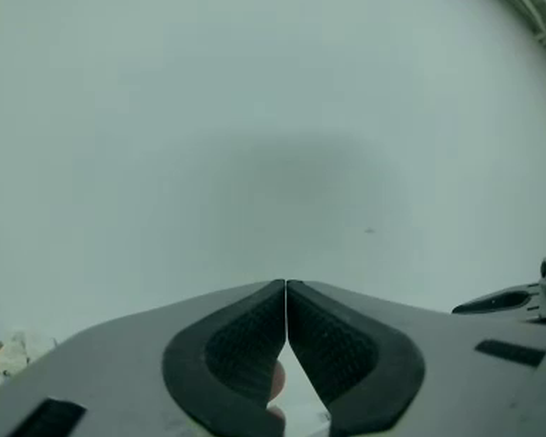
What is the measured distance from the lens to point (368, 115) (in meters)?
0.422

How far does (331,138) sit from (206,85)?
0.918 feet

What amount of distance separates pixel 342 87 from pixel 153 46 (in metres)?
0.437

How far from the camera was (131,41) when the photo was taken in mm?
325

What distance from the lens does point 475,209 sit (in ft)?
1.632

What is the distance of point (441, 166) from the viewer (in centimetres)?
46.6

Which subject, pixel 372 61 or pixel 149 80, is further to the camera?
pixel 372 61

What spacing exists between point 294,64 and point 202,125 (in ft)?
0.798

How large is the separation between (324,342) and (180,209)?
13.91 inches

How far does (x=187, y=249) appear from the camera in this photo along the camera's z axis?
38.4 centimetres

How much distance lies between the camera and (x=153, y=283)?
0.379 metres

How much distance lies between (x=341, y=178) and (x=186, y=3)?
0.558 m

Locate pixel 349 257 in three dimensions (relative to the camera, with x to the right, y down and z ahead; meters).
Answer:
(0.158, 0.084, 0.435)

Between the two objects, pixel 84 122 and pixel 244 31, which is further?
pixel 244 31

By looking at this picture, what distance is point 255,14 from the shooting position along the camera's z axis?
1.190 feet

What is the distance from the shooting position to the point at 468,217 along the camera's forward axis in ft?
1.618

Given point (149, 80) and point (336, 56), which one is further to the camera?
point (336, 56)

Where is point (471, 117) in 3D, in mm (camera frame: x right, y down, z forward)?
(644, -296, 483)

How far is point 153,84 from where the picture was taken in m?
0.346

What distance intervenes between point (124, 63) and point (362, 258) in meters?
0.668

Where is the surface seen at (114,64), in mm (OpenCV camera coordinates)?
(-353, -317, 325)
